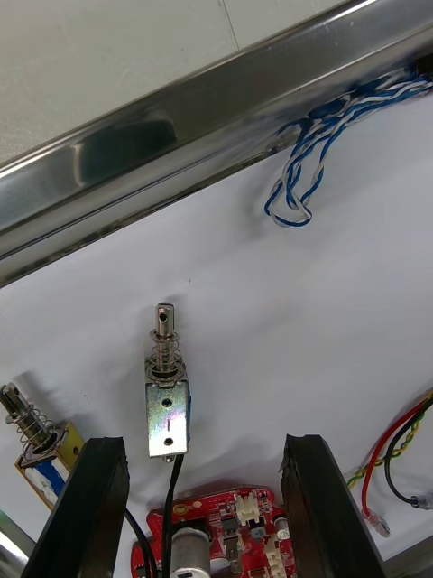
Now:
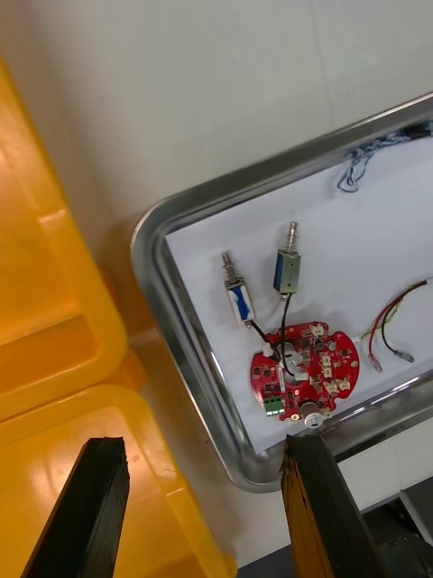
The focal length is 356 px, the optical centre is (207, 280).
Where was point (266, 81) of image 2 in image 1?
out of view
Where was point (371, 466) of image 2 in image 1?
out of view
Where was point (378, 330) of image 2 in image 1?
[378, 467]
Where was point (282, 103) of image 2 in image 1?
[95, 14]
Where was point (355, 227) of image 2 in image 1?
[317, 291]
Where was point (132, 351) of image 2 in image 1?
out of view
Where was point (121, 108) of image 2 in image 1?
out of view
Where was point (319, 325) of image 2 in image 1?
[253, 495]
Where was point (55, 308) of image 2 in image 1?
out of view
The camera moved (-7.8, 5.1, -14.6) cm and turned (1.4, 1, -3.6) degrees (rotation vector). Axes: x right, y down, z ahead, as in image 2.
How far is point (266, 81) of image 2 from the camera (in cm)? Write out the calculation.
Match in image 1: out of view, so can't triangulate
Depth by eye ≈ 23.3 cm
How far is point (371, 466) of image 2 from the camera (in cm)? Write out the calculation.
Match in image 1: out of view, so can't triangulate
Depth by eye ≈ 35.9 cm
